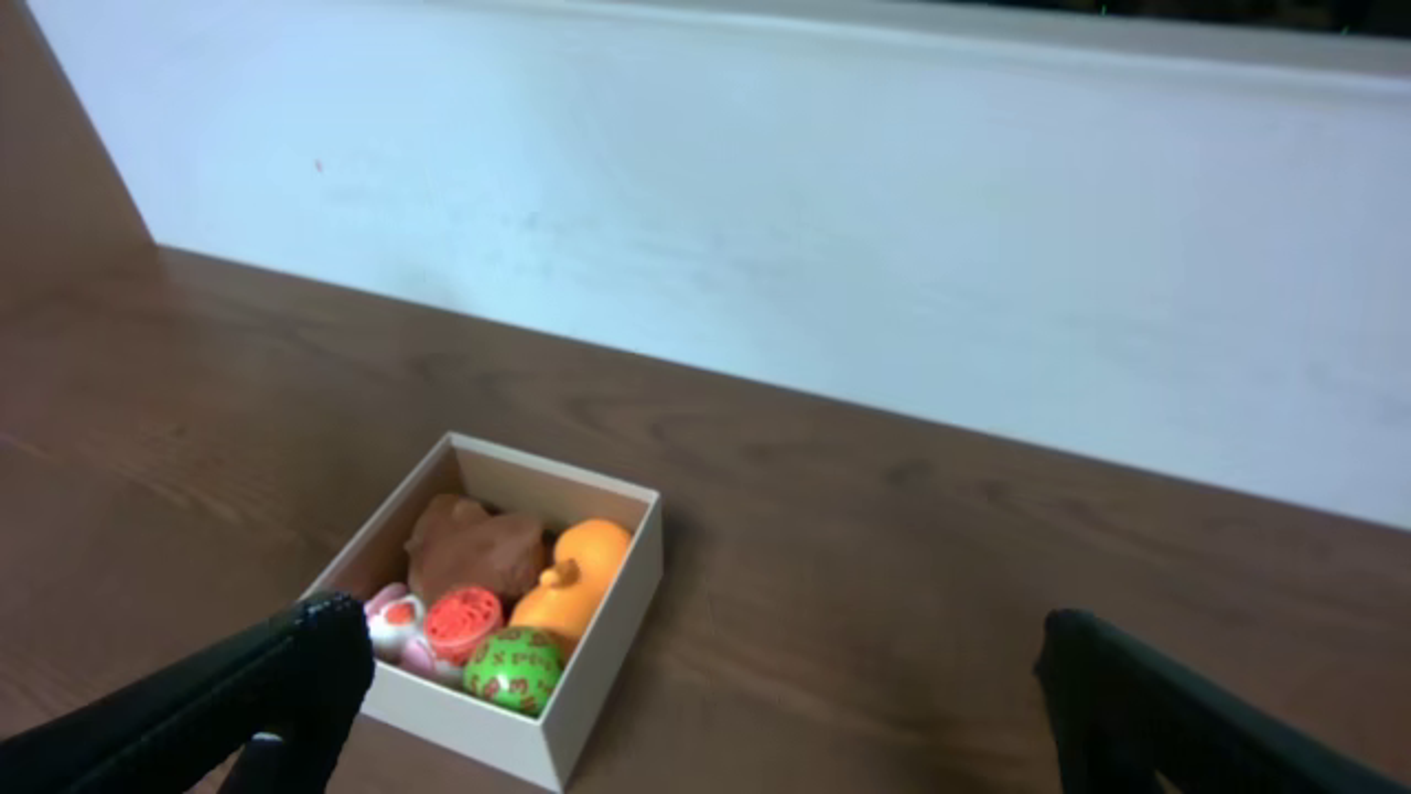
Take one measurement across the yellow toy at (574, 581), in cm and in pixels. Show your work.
Actual size ~ 4.4 cm
Endpoints: (550, 567), (603, 599)
Apparent size = sqrt((603 - 550)**2 + (599 - 567)**2) = 62 px
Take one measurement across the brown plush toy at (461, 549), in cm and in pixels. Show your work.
Actual size ~ 10.5 cm
Endpoints: (406, 551), (543, 547)
Apparent size = sqrt((543 - 406)**2 + (551 - 547)**2) = 137 px
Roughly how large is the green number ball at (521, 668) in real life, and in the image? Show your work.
Actual size ~ 5.6 cm
Endpoints: (474, 651), (557, 682)
Apparent size = sqrt((557 - 474)**2 + (682 - 651)**2) = 89 px
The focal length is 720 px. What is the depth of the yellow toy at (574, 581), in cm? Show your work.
Depth = focal length * actual size / apparent size = 720 * 4.4 / 62 = 51.1 cm
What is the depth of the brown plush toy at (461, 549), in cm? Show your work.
Depth = focal length * actual size / apparent size = 720 * 10.5 / 137 = 55.2 cm
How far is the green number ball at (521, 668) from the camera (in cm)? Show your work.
Depth = focal length * actual size / apparent size = 720 * 5.6 / 89 = 45.3 cm
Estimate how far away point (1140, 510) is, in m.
0.659
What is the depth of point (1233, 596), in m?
0.589
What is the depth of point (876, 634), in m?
0.560
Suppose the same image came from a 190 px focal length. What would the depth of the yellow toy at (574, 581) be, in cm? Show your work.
Depth = focal length * actual size / apparent size = 190 * 4.4 / 62 = 13.5 cm
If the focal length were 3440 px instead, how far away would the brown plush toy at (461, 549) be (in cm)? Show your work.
Depth = focal length * actual size / apparent size = 3440 * 10.5 / 137 = 263.6 cm
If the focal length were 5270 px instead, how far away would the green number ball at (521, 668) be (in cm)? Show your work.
Depth = focal length * actual size / apparent size = 5270 * 5.6 / 89 = 331.6 cm
